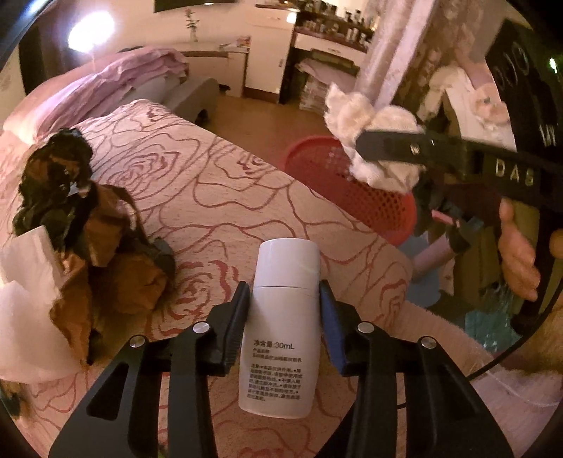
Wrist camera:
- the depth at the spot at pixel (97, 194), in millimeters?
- The camera is 76 millimeters from the spot at pixel (97, 194).
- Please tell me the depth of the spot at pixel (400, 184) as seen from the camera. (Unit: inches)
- Looks like 4.6 inches.
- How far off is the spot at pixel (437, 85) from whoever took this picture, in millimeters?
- It's about 481 millimeters away.
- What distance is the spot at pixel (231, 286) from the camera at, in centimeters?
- Roughly 13.1 centimeters from the viewpoint.
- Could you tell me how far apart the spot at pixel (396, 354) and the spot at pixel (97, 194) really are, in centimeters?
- Somewhere around 14.9 centimeters.
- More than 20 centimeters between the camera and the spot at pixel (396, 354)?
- nope
